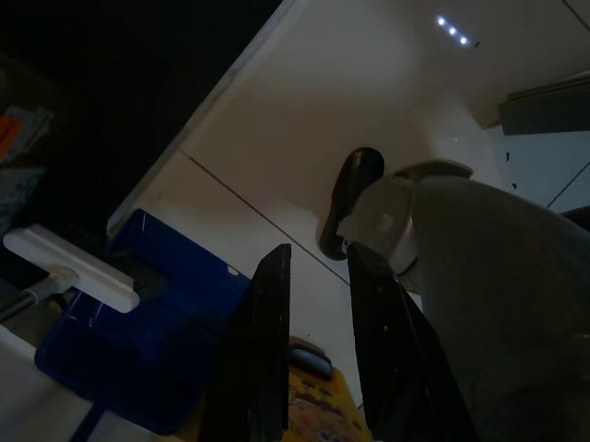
From this vantage point, how far off is pixel (x=273, y=40)? Looks like 59 cm.
Length of the straight line joining pixel (x=66, y=402) and pixel (x=35, y=351)? They're about 10 cm apart.
Say which is more distant from the camera: pixel (x=525, y=167) or pixel (x=104, y=416). It's pixel (x=525, y=167).
How far away from the viewer does pixel (x=66, y=402) sit? The camera is 56 cm from pixel (x=66, y=402).
Calculate the distance from pixel (x=46, y=319) to pixel (x=273, y=40). About 61 cm.
